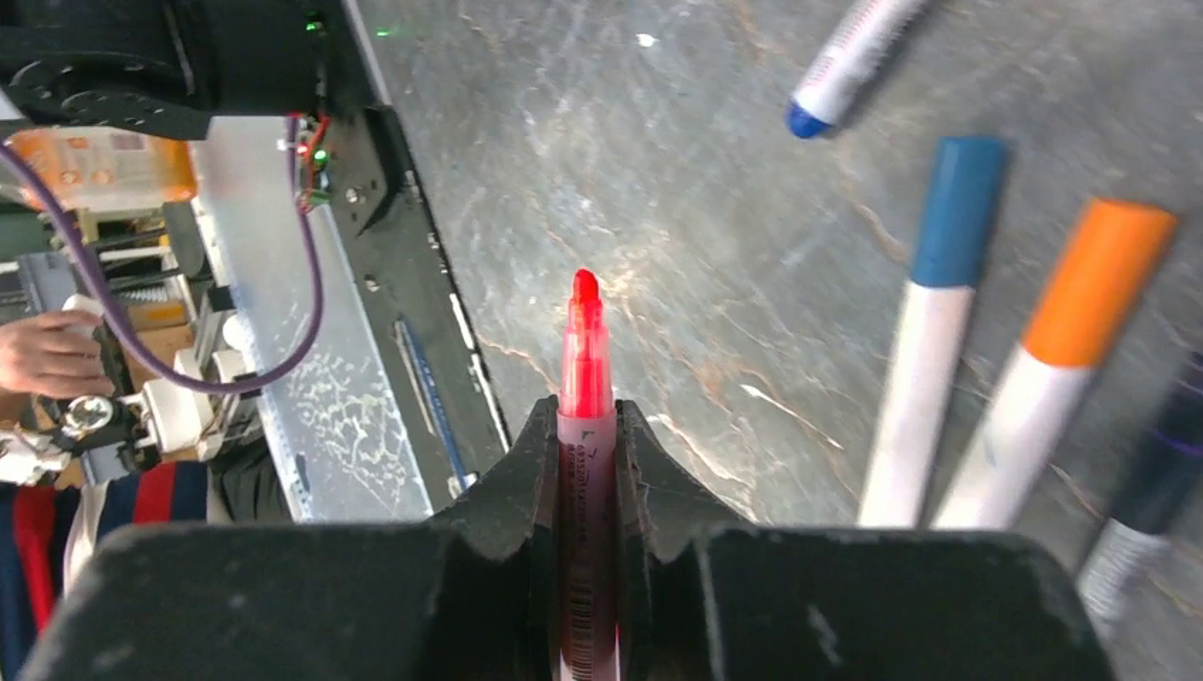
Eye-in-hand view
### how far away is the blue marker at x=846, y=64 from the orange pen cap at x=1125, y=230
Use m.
~0.062m

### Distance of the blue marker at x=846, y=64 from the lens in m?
0.132m, roughly.

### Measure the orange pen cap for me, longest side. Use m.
I'd guess 0.031m.

